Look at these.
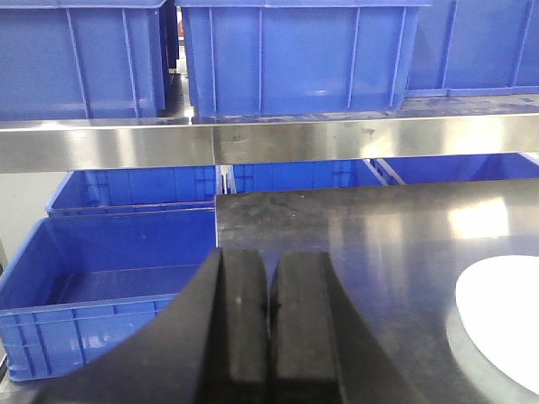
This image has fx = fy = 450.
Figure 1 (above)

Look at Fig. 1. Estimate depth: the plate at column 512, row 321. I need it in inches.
About 16.4 inches.

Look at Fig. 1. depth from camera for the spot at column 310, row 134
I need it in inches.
About 23.6 inches.

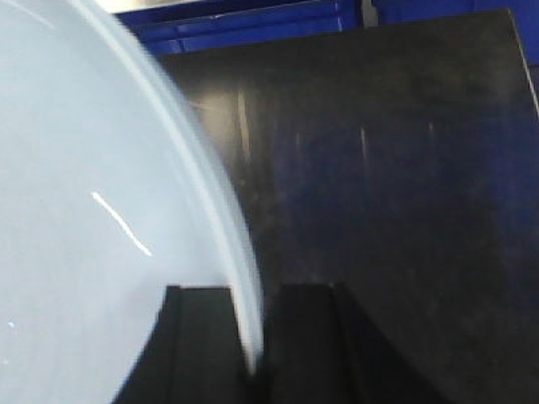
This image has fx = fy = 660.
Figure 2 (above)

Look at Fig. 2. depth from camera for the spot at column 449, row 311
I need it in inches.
About 12.8 inches.

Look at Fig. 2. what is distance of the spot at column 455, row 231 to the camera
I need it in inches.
About 14.0 inches.

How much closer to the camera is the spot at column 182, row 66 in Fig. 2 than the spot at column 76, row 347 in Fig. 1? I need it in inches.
12.1 inches.

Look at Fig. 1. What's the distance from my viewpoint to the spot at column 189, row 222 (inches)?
About 44.0 inches.

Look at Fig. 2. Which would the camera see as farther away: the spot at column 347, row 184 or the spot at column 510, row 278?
The spot at column 347, row 184.

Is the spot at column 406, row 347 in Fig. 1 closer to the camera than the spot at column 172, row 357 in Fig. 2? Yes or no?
No.

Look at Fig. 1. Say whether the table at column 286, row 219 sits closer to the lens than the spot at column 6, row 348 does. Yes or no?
Yes.

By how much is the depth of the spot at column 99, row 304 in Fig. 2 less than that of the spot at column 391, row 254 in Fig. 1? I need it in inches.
13.6 inches.

